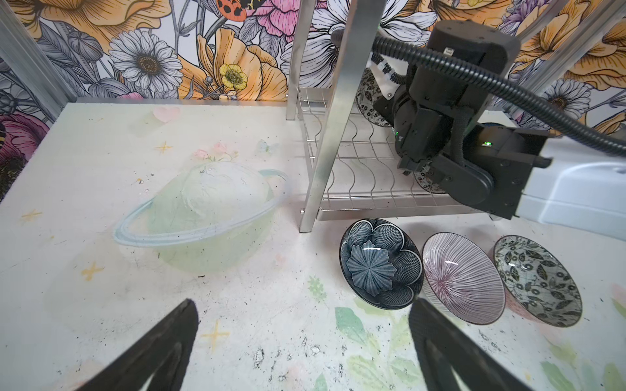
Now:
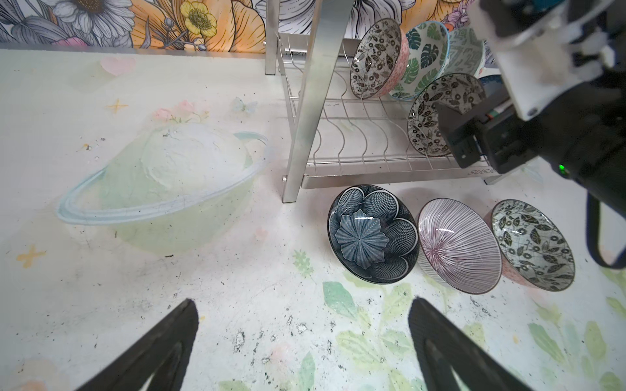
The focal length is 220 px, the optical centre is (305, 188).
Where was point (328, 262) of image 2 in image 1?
[340, 288]
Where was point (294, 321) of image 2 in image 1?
[308, 342]
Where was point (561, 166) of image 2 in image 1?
moved
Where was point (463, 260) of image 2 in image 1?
[468, 293]
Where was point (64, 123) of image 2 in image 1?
[122, 161]
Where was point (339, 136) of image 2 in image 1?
[350, 173]
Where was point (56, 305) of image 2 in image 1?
[109, 315]
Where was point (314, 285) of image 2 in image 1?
[327, 309]
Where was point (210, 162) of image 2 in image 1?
[238, 195]
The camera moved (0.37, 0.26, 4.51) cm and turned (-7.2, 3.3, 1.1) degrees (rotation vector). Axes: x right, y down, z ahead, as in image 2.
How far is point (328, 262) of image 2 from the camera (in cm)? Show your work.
Match in image 1: (340, 288)
Lens distortion: small
With the camera's turn undone = (340, 288) rotated by (7.2, -3.3, -1.1) degrees = (327, 255)
Disparity in y = 255 - 262 = -7 px, too small to triangulate
Estimated depth ≈ 29.7 cm
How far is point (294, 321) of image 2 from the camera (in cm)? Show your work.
Match in image 1: (308, 342)
Lens distortion: small, but non-square pixels can throw off triangulation
Estimated depth ≈ 25.7 cm
